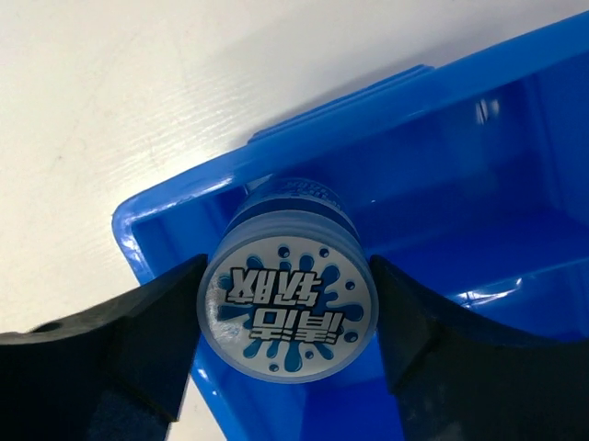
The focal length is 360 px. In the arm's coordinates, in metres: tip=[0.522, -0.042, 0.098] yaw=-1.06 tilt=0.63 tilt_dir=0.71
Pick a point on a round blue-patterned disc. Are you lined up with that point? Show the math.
Round blue-patterned disc: pixel (287, 303)
Spot straight below the gripper: (288, 264)
Gap right in the image: about 0.005 m
Gap up in the image: about -0.004 m
Image right, in the arm's axes = (cos(yaw), sin(yaw)) = (cos(-1.06), sin(-1.06)) = (0.489, -0.872)
Image up, in the arm's axes = (-sin(yaw), cos(yaw)) = (0.872, 0.489)
Move = gap right * image right + gap up * image up = 0.005 * (0.489, -0.872) + (-0.004) * (0.872, 0.489) = (-0.001, -0.006) m
New position = tip + move = (0.522, -0.042) + (-0.001, -0.006) = (0.521, -0.048) m
Distance to move = sqrt((-0.001)^2 + (-0.006)^2) = 0.006 m
Lined up (within 0.02 m)? 0.006 < 0.02, so yes
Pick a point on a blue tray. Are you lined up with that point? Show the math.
Blue tray: pixel (479, 138)
Spot straight below the gripper: (288, 264)
Gap right in the image: about 0.091 m
Gap up in the image: about 0.049 m
Image right, in the arm's axes = (cos(yaw), sin(yaw)) = (cos(-1.06), sin(-1.06)) = (0.489, -0.872)
Image up, in the arm's axes = (-sin(yaw), cos(yaw)) = (0.872, 0.489)
Move = gap right * image right + gap up * image up = 0.091 * (0.489, -0.872) + 0.049 * (0.872, 0.489) = (0.087, -0.055) m
New position = tip + move = (0.522, -0.042) + (0.087, -0.055) = (0.609, -0.097) m
Distance to move = sqrt(0.087^2 + (-0.055)^2) = 0.103 m
Lined up (within 0.02 m)? 0.103 >= 0.02, so no
